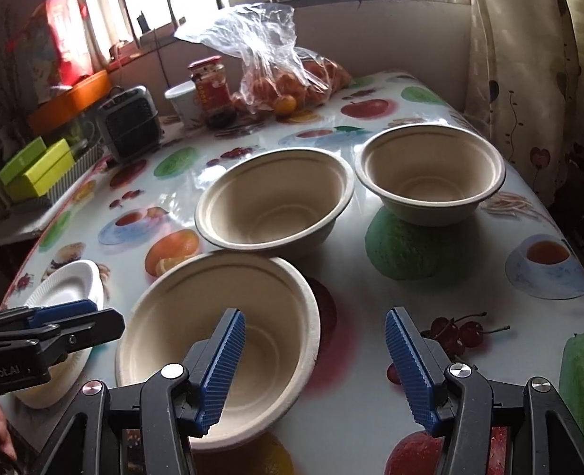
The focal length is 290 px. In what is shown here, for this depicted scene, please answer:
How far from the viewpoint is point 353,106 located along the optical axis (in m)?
0.467

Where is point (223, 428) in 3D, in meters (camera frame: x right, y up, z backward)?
(-0.044, -0.115, -0.146)

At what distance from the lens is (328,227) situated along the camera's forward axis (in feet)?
0.661

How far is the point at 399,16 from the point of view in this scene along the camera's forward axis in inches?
20.39

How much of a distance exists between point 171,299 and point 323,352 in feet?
0.368

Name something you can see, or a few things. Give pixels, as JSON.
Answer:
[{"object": "orange tray", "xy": [70, 103]}]

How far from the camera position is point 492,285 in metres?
0.172

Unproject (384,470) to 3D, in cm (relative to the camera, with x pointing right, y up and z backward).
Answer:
(4.7, -12.6, -11.4)

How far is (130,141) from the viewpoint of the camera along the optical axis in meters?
0.485

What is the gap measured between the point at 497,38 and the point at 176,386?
60.6 centimetres

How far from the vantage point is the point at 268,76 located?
0.463m

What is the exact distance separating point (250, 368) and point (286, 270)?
0.236 ft

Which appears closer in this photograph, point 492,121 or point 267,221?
point 267,221

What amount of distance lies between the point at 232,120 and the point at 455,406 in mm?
553

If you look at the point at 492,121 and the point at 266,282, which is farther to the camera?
the point at 492,121

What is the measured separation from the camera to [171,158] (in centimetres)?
45.8

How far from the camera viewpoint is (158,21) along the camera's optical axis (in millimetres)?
598

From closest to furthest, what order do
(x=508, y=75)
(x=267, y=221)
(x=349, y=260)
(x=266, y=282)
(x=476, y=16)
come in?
(x=266, y=282)
(x=349, y=260)
(x=267, y=221)
(x=508, y=75)
(x=476, y=16)
